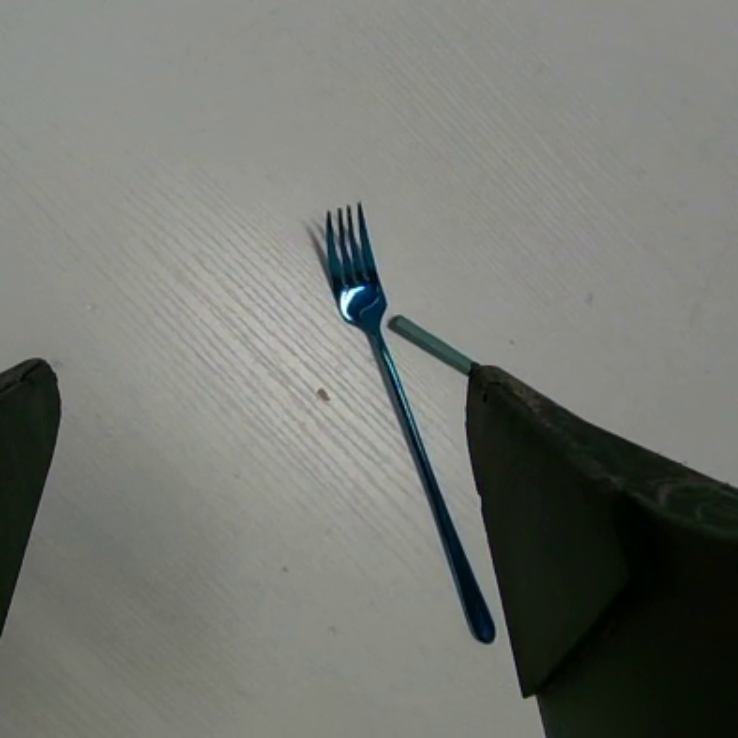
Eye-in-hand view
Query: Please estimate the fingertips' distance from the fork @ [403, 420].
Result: 0.212 m.
